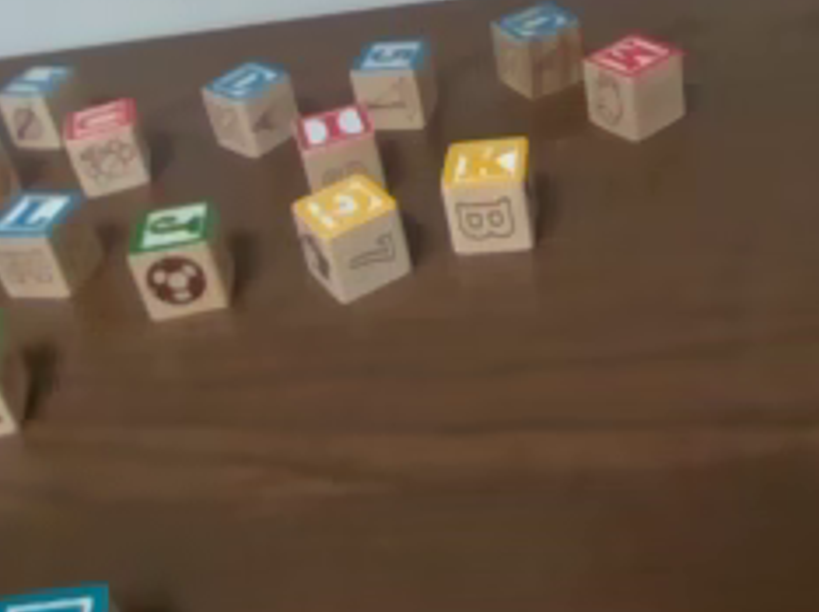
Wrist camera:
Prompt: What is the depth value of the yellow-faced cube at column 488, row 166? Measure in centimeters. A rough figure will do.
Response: 41 cm.

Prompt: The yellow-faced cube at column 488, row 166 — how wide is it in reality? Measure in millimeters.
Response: Around 31 mm across.

